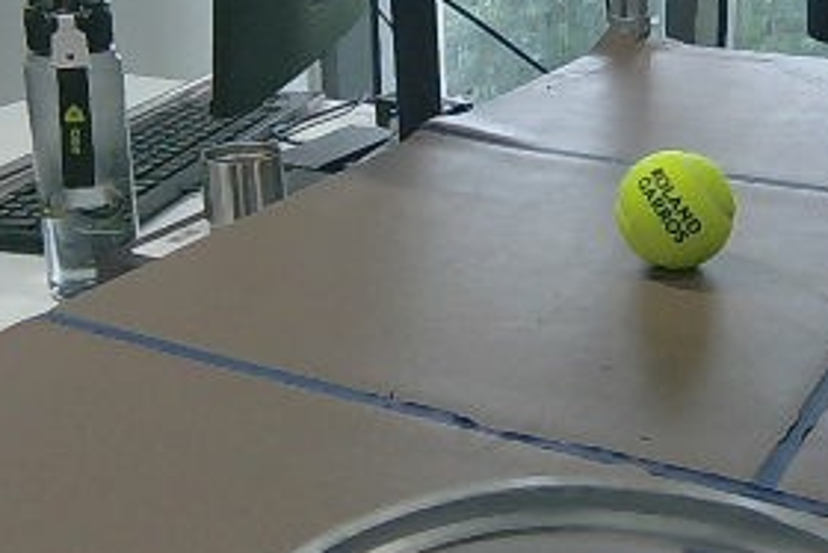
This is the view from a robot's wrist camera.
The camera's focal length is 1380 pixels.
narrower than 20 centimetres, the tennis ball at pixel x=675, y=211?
Yes.
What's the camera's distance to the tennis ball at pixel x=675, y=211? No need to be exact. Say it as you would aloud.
Seventy-six centimetres.
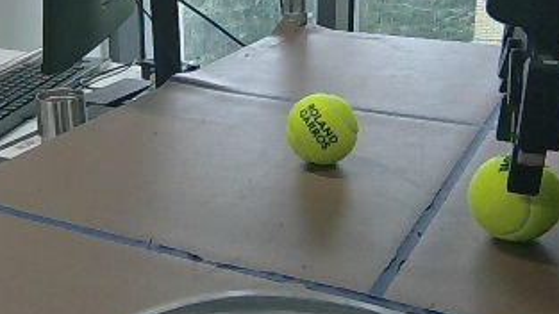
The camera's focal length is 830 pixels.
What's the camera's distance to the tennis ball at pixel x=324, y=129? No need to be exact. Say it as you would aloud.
Seventy-six centimetres.
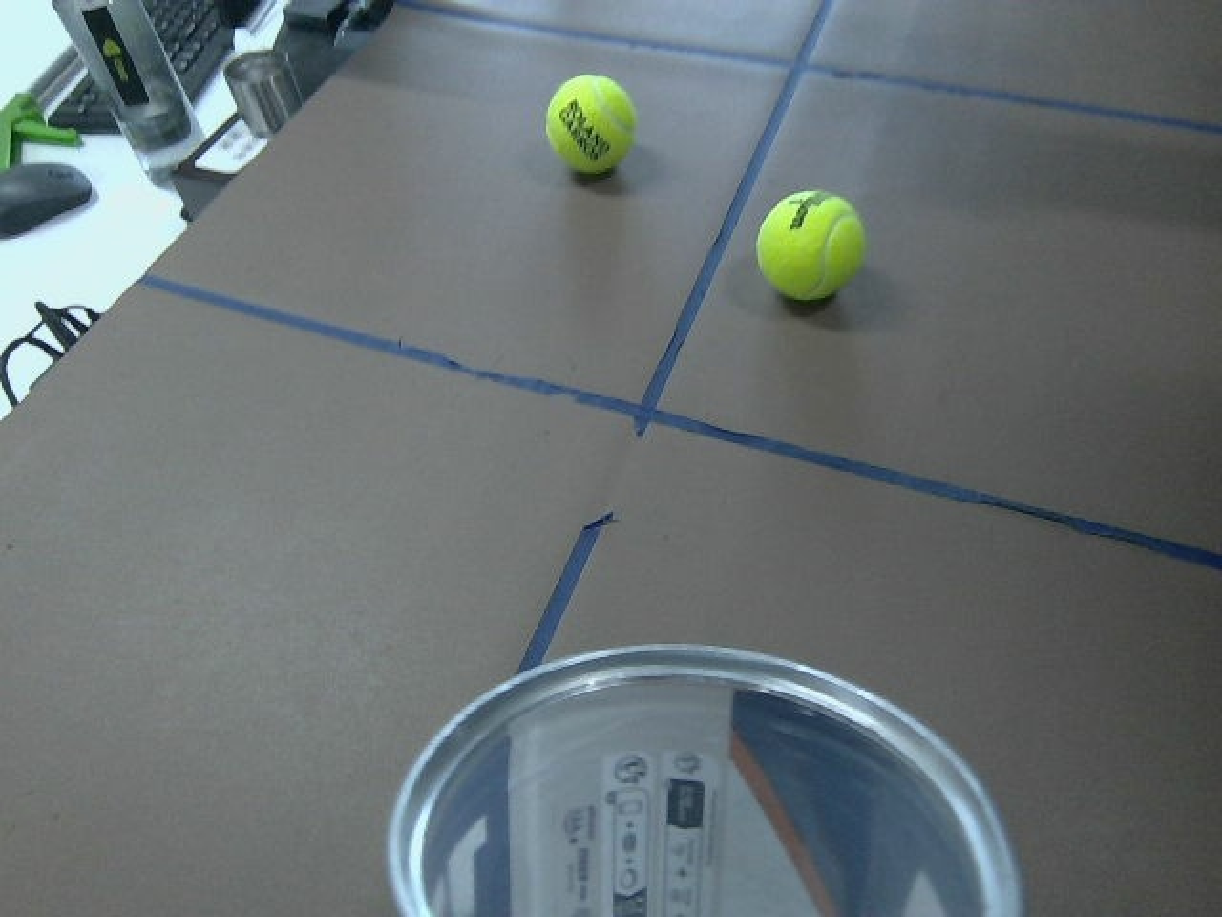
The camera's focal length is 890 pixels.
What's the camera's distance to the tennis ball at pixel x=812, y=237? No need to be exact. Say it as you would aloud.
Fifty-five centimetres.
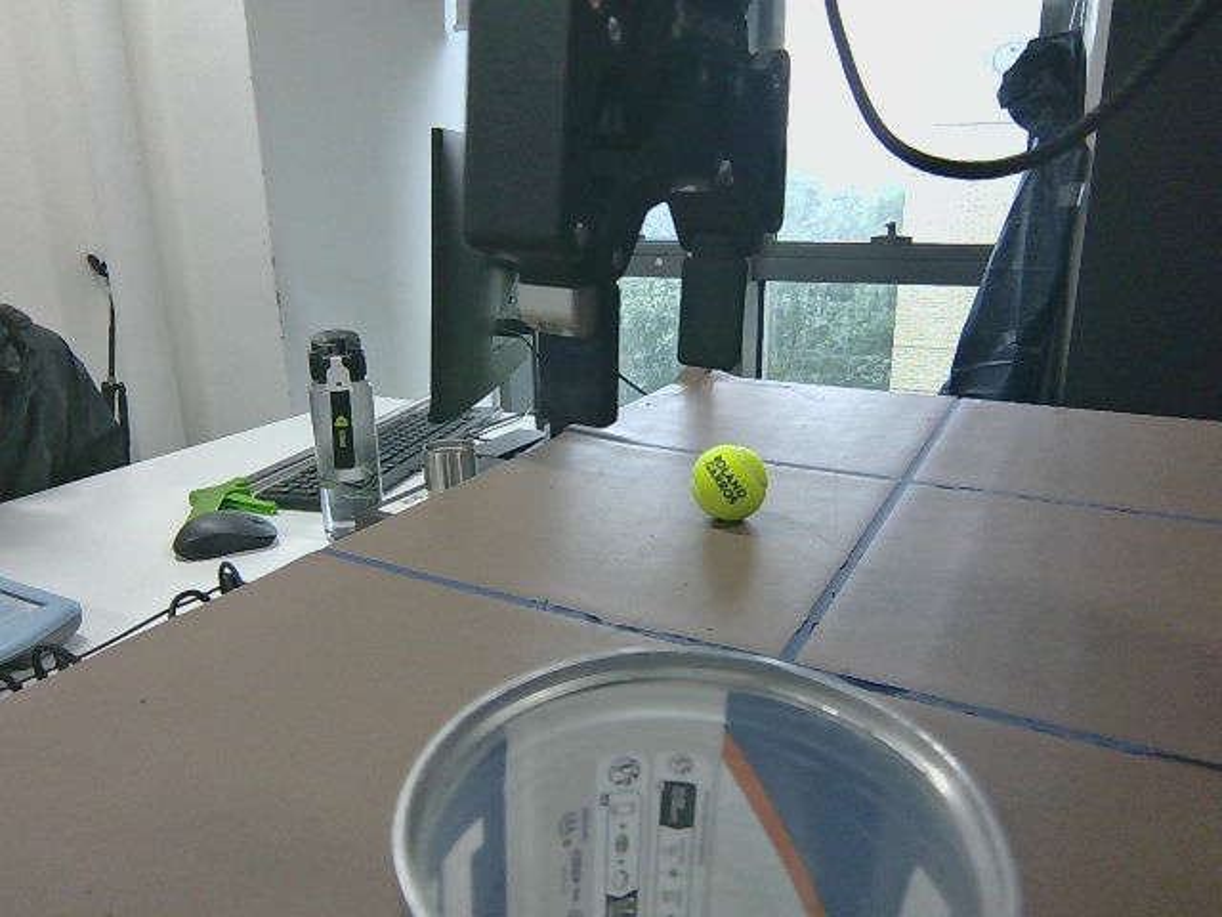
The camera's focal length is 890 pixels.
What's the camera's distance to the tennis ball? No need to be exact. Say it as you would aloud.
Seventy-six centimetres.
